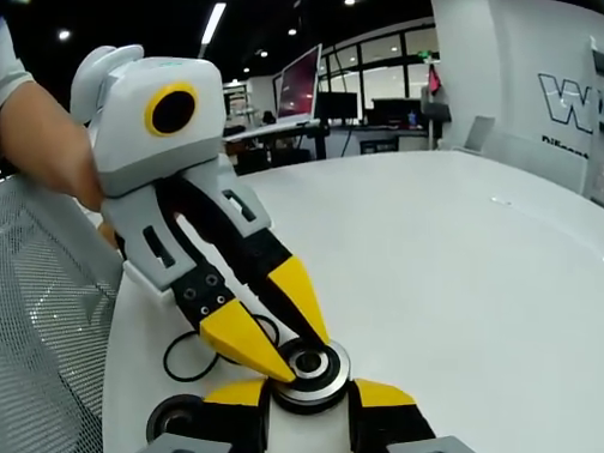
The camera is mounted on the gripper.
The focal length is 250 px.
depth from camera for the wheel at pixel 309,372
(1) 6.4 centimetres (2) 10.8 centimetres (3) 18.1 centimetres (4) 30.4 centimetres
2
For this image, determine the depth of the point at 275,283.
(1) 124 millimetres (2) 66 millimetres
1
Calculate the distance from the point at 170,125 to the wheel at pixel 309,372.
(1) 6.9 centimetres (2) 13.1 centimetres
2
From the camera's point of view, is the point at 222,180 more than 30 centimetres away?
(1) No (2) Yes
1
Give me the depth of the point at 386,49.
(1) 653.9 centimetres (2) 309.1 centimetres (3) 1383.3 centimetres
2
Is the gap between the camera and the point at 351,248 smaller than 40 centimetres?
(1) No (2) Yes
2
